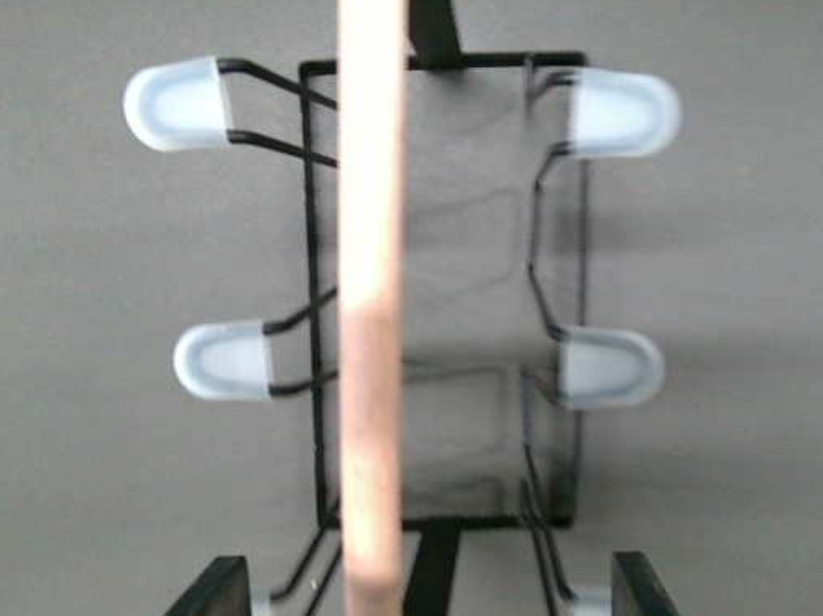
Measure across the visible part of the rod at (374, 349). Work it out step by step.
Physical size ≈ 1.3 cm
Edge pixels: (339, 349), (400, 349)
Apparent size = 400 - 339 = 61 px
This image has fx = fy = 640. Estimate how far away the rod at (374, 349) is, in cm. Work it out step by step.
Distance from the camera = focal length · physical size / apparent size = 640 · 1.3 / 61 = 13.6 cm
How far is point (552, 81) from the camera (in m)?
0.29
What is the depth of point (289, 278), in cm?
30.7
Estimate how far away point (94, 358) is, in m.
0.32
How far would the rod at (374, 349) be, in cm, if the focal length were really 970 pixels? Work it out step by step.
Distance from the camera = focal length · physical size / apparent size = 970 · 1.3 / 61 = 20.7 cm
